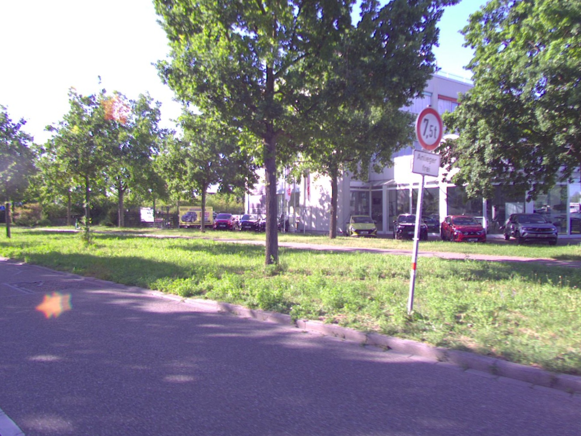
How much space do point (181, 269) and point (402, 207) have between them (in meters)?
39.9

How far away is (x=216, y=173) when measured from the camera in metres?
28.5

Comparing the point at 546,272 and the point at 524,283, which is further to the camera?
the point at 546,272

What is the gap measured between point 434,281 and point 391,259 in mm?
4439

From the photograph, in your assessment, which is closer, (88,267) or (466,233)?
(88,267)

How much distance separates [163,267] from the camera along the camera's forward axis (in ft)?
38.6

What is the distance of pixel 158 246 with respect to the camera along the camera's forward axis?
19.9 meters

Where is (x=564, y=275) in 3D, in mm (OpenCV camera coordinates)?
(6487, 1317, 9906)

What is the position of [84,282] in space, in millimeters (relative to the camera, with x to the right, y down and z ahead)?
(-5144, 1560, 10960)

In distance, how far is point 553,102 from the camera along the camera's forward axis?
1268 centimetres

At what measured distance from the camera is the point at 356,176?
86.1 ft

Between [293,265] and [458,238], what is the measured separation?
43.6 feet

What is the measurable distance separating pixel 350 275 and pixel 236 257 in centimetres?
642

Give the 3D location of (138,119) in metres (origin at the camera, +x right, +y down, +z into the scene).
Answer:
(-13.56, -8.63, 38.58)

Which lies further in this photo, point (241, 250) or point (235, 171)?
point (235, 171)

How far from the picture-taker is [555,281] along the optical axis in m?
8.88

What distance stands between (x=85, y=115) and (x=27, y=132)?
39.5 feet

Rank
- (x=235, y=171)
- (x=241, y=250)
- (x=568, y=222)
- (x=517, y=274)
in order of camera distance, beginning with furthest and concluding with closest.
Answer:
(x=235, y=171) > (x=568, y=222) > (x=241, y=250) > (x=517, y=274)

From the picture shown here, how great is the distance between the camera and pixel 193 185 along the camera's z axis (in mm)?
28877

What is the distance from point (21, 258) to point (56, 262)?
3.00 m

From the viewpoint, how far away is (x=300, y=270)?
35.6 feet

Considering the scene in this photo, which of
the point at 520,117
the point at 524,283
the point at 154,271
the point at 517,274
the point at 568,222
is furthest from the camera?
the point at 568,222

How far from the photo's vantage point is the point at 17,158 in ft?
83.7
